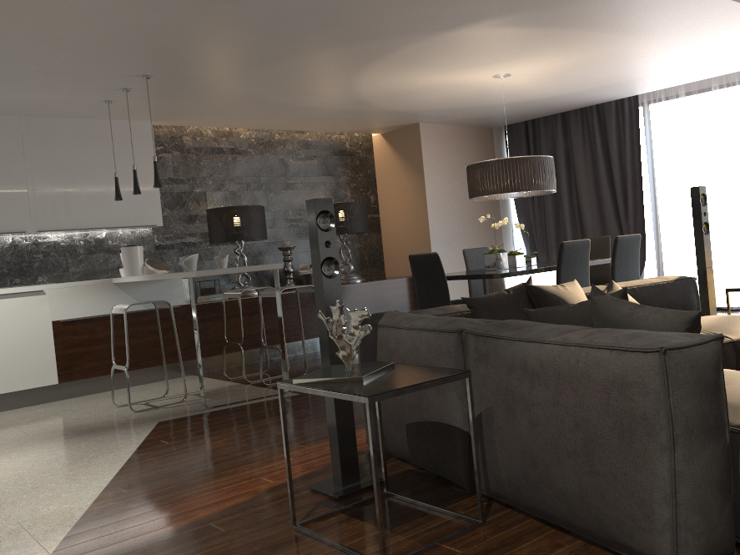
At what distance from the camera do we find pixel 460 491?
119 inches

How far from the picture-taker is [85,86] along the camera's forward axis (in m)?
5.98

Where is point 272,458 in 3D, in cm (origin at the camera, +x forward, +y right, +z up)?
(393, -50, -94)

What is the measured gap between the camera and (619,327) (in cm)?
250

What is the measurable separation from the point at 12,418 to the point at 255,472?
322 centimetres

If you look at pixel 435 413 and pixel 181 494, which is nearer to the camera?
pixel 435 413

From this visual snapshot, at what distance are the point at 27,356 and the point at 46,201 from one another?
55.5 inches

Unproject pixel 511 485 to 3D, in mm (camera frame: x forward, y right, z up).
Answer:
(2636, 512, -754)

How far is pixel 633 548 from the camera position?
2.12m

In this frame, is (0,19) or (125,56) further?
(125,56)

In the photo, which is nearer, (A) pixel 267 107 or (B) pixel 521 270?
(B) pixel 521 270

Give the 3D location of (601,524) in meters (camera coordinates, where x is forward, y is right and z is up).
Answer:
(2.22, 0.71, -0.77)

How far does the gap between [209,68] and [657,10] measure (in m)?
3.28

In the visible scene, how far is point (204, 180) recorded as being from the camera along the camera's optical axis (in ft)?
26.9

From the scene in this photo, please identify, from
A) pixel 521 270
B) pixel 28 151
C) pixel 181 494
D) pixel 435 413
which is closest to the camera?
pixel 435 413

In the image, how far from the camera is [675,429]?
1.97 metres

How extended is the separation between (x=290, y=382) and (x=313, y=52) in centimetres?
330

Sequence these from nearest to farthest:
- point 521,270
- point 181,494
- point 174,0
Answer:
1. point 181,494
2. point 174,0
3. point 521,270

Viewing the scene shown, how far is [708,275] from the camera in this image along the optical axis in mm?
4931

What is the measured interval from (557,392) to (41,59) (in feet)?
14.4

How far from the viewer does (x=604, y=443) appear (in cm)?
215

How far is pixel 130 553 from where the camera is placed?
2.85 meters

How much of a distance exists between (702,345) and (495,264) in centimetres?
432
